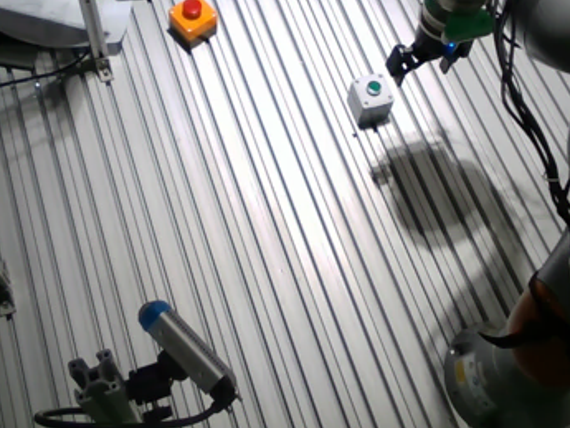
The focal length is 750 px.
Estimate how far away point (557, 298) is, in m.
0.916
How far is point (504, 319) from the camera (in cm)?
99.7
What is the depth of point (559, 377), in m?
0.947
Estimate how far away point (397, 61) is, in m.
1.245
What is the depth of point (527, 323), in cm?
95.2
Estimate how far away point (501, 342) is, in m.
0.997
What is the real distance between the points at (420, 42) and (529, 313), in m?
0.482
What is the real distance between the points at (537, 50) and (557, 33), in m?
0.038
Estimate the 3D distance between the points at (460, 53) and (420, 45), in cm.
11.4
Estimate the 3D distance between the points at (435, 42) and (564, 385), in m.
0.547
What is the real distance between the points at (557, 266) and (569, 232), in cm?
4.9
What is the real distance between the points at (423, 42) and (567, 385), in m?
0.562
